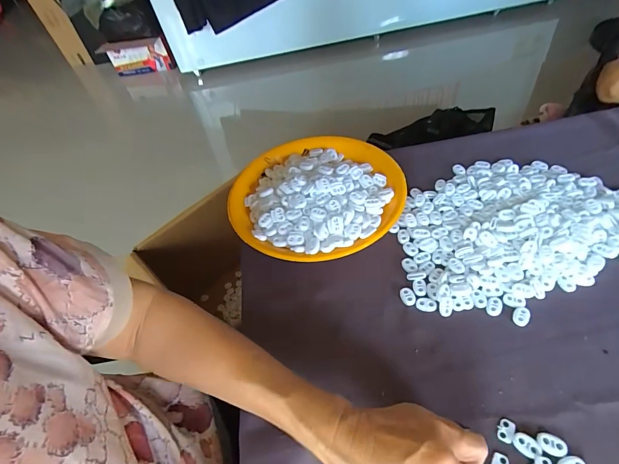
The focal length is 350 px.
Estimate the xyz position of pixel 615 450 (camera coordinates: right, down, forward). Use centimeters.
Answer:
(25.8, 18.4, 28.9)

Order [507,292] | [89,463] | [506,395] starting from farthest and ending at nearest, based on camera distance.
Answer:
[507,292] → [506,395] → [89,463]

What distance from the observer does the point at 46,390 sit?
0.674ft

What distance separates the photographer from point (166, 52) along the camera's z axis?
2443 millimetres

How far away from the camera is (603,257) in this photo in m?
0.402

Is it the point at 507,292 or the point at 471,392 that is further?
the point at 507,292

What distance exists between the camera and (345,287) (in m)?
0.426

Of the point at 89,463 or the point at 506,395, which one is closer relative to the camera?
the point at 89,463

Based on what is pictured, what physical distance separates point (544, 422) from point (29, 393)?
1.266ft

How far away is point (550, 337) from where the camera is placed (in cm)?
35.8

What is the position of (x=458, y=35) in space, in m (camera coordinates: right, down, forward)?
(1.043, -1.368, 2.428)

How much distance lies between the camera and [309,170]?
51.6 cm

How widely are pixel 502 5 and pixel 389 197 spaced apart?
2.566m

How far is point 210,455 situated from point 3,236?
0.273 meters

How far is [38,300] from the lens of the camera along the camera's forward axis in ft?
0.750

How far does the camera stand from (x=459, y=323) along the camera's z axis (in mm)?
381

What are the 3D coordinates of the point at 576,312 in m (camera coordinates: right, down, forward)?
(0.288, 0.087, 0.372)

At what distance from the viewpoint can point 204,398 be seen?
1.308 ft

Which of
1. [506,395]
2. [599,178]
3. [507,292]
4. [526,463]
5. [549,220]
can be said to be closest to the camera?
[526,463]

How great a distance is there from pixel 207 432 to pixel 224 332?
0.134m

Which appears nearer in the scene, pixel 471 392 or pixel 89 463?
pixel 89 463

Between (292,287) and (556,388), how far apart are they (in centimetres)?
28.3

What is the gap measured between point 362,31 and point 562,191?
2.122 metres
